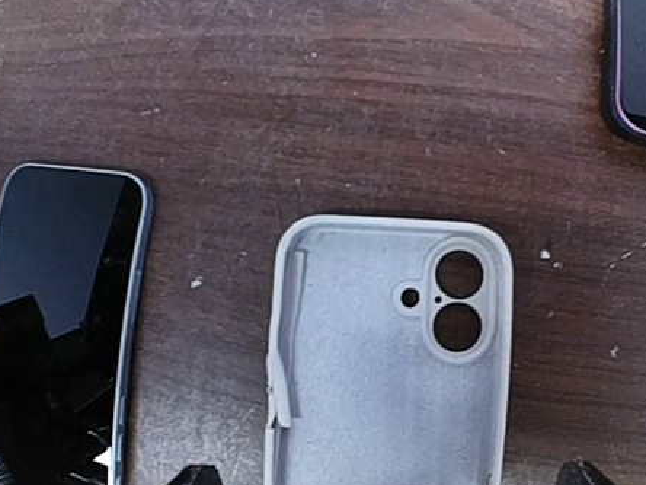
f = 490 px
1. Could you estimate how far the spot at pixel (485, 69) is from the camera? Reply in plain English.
Looks like 17.0 centimeters.
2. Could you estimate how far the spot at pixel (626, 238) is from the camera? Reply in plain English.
Looks like 15.6 centimeters.
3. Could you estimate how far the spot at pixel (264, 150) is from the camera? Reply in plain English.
Looks like 17.4 centimeters.
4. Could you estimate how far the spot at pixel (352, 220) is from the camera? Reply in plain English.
Looks like 16.2 centimeters.
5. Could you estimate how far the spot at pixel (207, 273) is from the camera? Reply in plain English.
Looks like 17.0 centimeters.
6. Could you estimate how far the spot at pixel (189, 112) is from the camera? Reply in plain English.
Looks like 17.9 centimeters.
